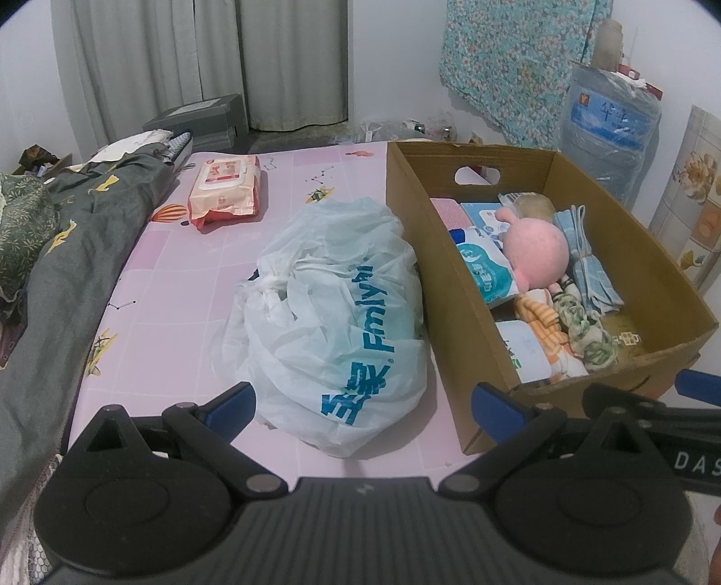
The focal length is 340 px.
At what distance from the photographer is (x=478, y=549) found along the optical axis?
42 millimetres

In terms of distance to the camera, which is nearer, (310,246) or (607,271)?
(310,246)

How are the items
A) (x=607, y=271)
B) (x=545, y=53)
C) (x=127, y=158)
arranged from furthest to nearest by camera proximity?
(x=545, y=53), (x=127, y=158), (x=607, y=271)

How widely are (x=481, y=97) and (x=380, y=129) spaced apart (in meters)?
0.72

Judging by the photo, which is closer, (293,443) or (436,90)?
(293,443)

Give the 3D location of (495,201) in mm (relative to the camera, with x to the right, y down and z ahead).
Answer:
(216, -176, 506)

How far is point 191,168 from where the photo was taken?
622mm

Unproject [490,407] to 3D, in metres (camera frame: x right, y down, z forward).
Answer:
(0.047, 0.037, 0.117)

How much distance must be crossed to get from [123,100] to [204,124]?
3.679 ft

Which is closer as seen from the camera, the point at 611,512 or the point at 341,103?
the point at 611,512

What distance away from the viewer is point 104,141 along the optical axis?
185.8 cm

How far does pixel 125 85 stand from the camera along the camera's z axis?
5.262 feet

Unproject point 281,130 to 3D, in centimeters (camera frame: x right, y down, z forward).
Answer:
(-60.9, -131.6, 218.6)

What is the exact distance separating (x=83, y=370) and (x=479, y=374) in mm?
418

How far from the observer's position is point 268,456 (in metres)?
0.26

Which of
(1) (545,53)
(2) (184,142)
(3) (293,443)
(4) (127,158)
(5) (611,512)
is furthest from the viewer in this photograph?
(1) (545,53)

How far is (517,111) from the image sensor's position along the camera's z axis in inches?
46.30

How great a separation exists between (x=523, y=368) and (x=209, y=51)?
2569 mm

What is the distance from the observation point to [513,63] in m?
1.07

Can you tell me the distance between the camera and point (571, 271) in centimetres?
37.1

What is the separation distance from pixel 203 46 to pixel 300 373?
8.285 ft

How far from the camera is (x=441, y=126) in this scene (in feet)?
5.94

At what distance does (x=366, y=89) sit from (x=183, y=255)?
1.97 metres
